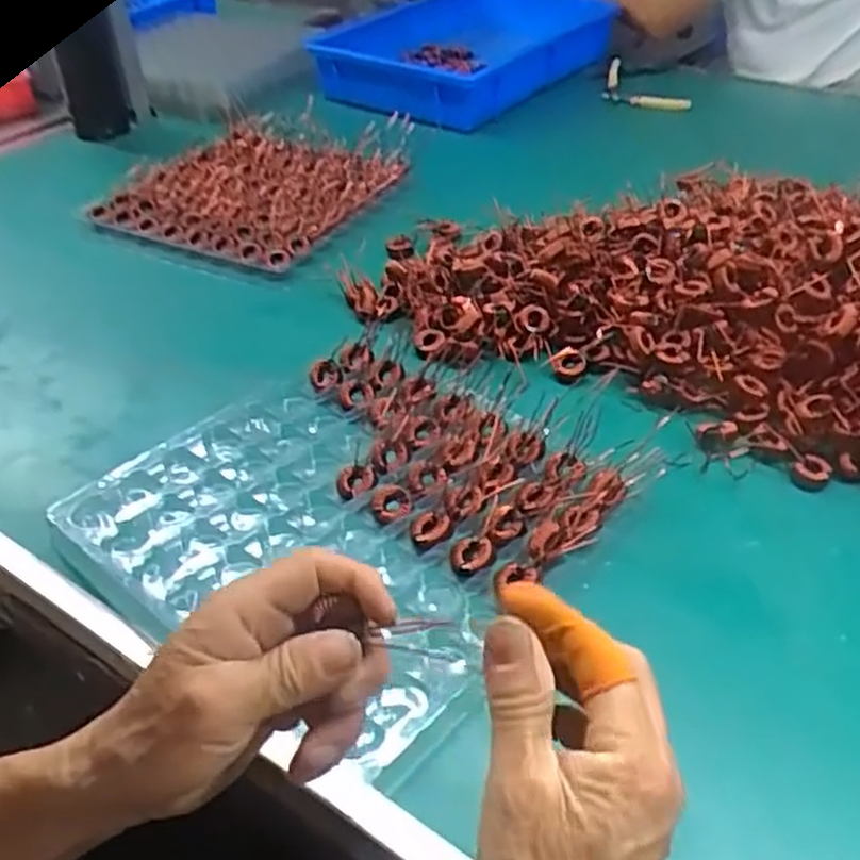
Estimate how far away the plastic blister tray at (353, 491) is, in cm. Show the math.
Edge pixels: (145, 450), (456, 703)
Real span ≈ 26.4 cm
Apparent span = √((456 − 145)² + (703 − 450)²) = 401 px
Focal length ≈ 820 px
Depth = focal length × real span ÷ apparent span = 820 × 26.4 ÷ 401 = 54.0 cm
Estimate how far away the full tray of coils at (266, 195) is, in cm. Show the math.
Edge pixels: (87, 214), (408, 165)
Real span ≈ 34.9 cm
Apparent span = √((408 − 87)² + (214 − 165)²) = 325 px
Depth = focal length × real span ÷ apparent span = 820 × 34.9 ÷ 325 = 88.1 cm
